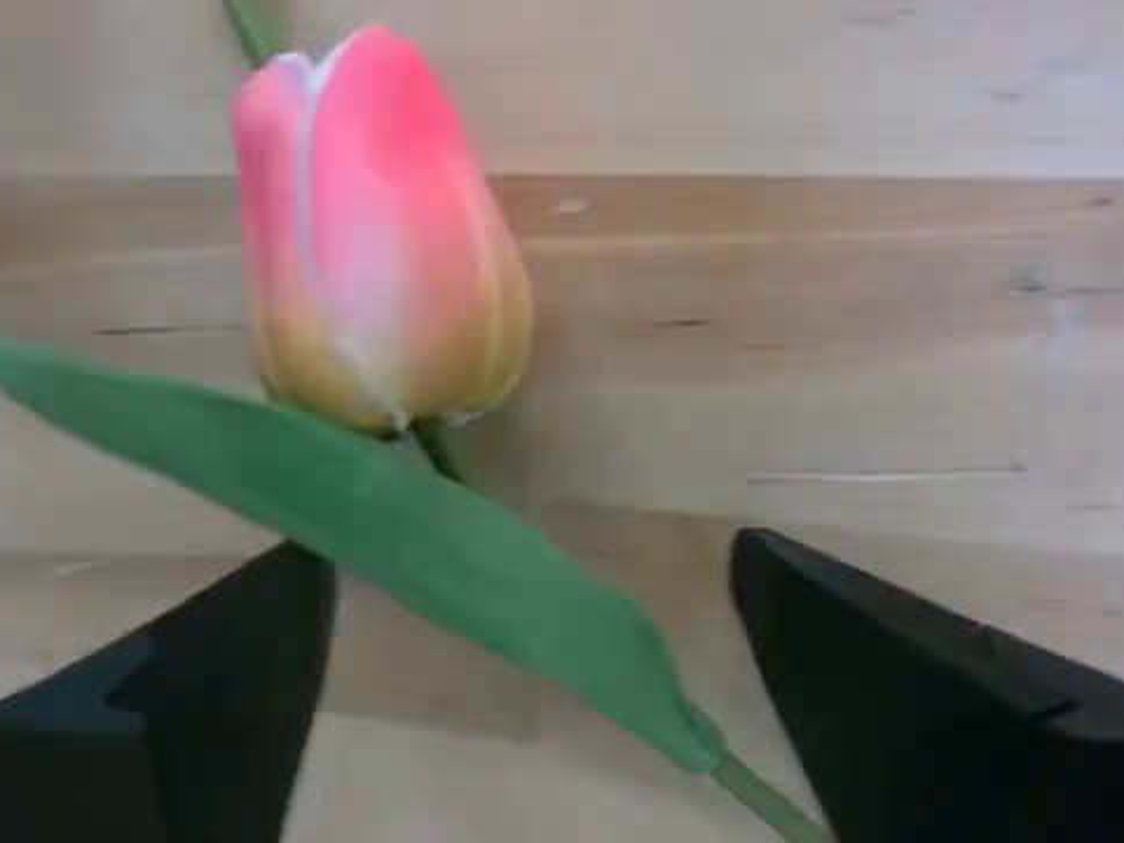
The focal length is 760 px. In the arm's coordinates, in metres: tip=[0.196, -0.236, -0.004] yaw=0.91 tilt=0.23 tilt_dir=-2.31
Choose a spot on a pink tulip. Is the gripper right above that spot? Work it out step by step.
Pink tulip: at (385, 223)
Spot straight below the gripper: (560, 500)
Error right in the image ~ -0.016 m
Error up in the image ~ 0.048 m
Image right, in the arm's axes = (cos(yaw), sin(yaw)) = (cos(0.91), sin(0.91)) = (0.614, 0.790)
Image up, in the arm's axes = (-sin(yaw), cos(yaw)) = (-0.790, 0.614)
Move = error right * image right + error up * image up = -0.016 * (0.614, 0.790) + 0.048 * (-0.790, 0.614) = (-0.048, 0.017) m
New position = tip + move = (0.196, -0.236) + (-0.048, 0.017) = (0.148, -0.219) m
Length of the move = sqrt((-0.048)**2 + 0.017**2) = 0.051 m
Lined up (within 0.02 m)? 0.051 >= 0.02, so no
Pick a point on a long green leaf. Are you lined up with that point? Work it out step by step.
Long green leaf: at (350, 506)
Spot straight below the gripper: (560, 500)
Error right in the image ~ -0.022 m
Error up in the image ~ 0.014 m
Image right, in the arm's axes = (cos(yaw), sin(yaw)) = (cos(0.91), sin(0.91)) = (0.614, 0.790)
Image up, in the arm's axes = (-sin(yaw), cos(yaw)) = (-0.790, 0.614)
Move = error right * image right + error up * image up = -0.022 * (0.614, 0.790) + 0.014 * (-0.790, 0.614) = (-0.025, -0.009) m
New position = tip + move = (0.196, -0.236) + (-0.025, -0.009) = (0.171, -0.245) m
Length of the move = sqrt((-0.025)**2 + (-0.009)**2) = 0.027 m
Lined up (within 0.02 m)? 0.027 >= 0.02, so no
